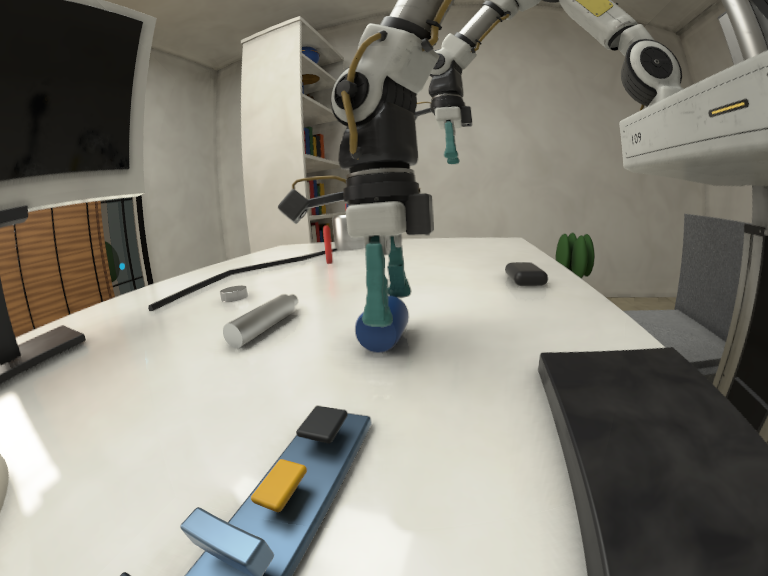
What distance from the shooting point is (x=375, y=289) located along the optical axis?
25.3cm

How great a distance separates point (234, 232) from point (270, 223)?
1.633 metres

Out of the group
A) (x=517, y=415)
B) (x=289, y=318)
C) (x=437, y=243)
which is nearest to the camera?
(x=517, y=415)

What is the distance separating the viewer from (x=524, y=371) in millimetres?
234

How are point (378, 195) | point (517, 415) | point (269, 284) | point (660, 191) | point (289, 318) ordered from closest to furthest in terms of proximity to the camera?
point (517, 415)
point (378, 195)
point (289, 318)
point (269, 284)
point (660, 191)

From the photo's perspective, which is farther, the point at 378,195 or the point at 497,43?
the point at 497,43

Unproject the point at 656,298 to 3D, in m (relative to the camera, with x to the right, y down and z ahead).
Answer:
(2.885, 0.111, 2.369)

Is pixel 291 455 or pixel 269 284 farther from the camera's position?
pixel 269 284

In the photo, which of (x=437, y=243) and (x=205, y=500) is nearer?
(x=205, y=500)

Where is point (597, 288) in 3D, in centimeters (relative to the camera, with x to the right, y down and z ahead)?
(214.1, 0.5, 258.5)

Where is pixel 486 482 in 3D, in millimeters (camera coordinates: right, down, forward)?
(53, 101, 132)

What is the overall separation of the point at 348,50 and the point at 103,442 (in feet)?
11.782

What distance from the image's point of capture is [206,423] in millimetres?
186

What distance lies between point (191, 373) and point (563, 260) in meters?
2.233

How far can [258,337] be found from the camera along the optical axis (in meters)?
0.344

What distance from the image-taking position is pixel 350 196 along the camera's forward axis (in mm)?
255

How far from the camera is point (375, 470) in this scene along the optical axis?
0.150 meters

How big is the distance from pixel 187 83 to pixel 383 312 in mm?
4131

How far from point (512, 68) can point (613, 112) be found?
1.093 m

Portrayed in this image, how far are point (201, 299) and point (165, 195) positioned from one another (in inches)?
120.64

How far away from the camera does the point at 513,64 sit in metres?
2.230

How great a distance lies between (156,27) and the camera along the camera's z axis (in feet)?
5.387

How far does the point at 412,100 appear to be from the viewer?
249 mm
